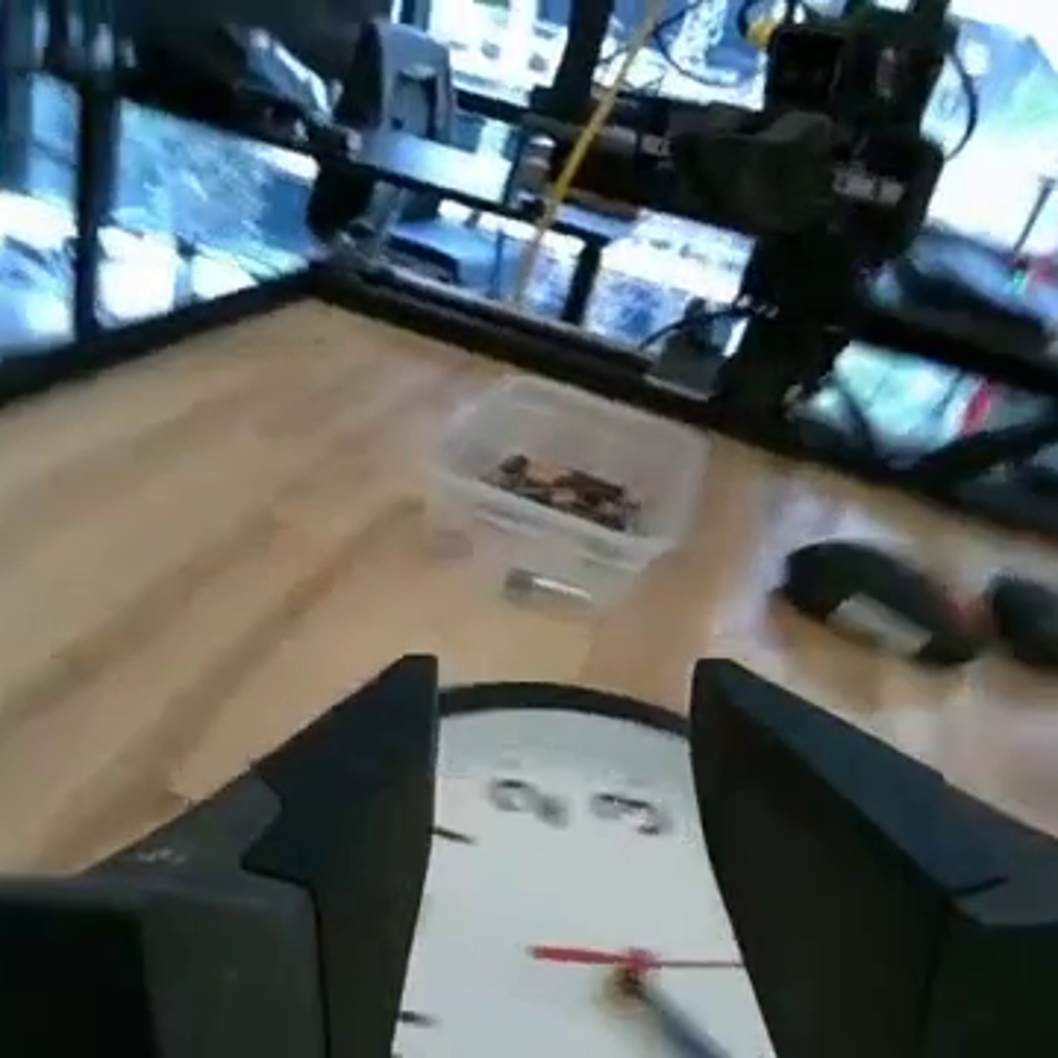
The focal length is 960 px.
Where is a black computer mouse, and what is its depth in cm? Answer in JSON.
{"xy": [856, 586], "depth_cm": 46.0}
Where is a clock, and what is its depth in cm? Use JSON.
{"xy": [568, 886], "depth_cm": 28.2}
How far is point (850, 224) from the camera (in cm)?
53.5
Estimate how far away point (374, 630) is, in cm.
36.2
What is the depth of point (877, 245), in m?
0.53
